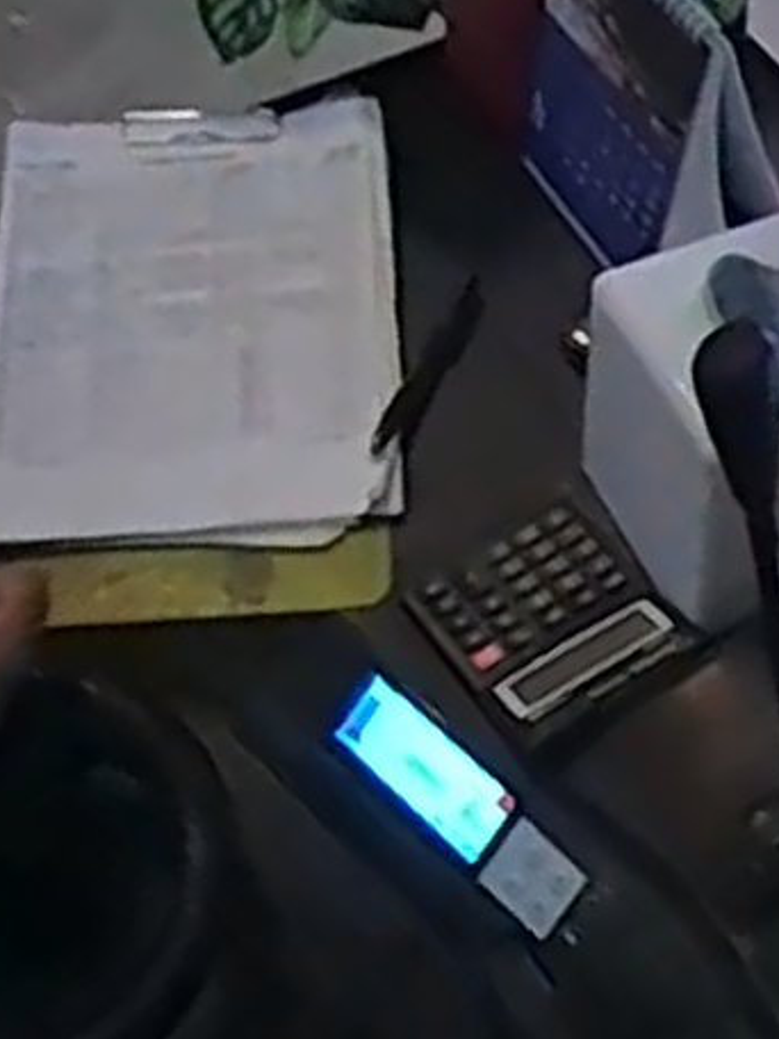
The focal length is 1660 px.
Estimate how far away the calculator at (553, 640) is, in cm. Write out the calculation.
Edges: (491, 542), (617, 709)
True size: about 9.8 cm
Size in pixels = sqrt((617 - 491)^2 + (709 - 542)^2) = 209 px
Distance = focal length * true size / size in pixels = 1660 * 9.8 / 209 = 77.8 cm
